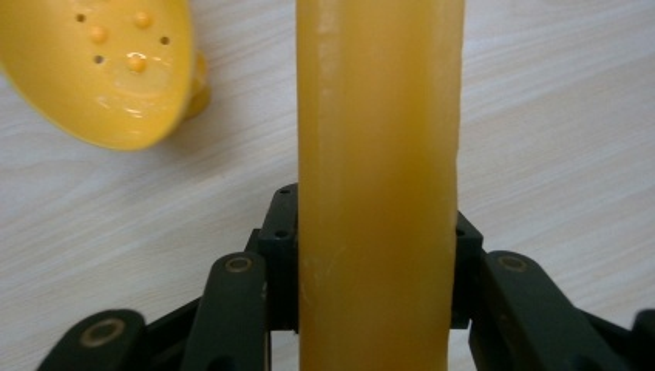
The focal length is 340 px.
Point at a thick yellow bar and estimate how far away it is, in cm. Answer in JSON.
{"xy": [380, 45], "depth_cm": 5.9}
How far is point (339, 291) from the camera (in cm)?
6.7
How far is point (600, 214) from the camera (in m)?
0.216
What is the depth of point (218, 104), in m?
0.190
